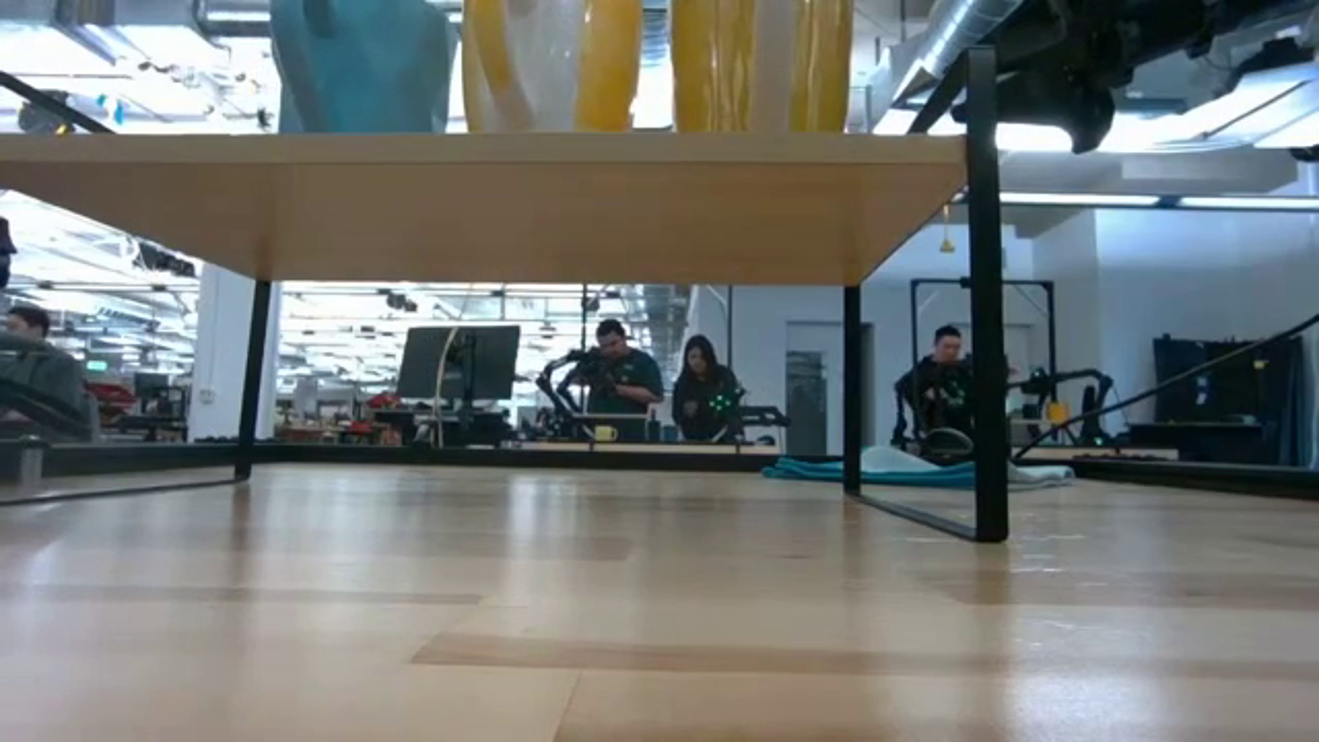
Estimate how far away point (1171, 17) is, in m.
0.398
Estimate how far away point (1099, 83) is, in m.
0.473
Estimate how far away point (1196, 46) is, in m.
0.416
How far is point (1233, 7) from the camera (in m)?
0.391
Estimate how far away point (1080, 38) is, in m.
0.430
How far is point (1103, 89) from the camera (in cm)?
47.5
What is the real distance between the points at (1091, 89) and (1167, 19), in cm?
8.0
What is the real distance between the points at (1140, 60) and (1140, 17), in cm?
3.0
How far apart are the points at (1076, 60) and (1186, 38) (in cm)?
5.8
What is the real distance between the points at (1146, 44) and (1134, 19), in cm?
1.8
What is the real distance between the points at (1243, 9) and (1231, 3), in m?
0.010
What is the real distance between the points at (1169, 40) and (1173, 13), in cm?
1.6
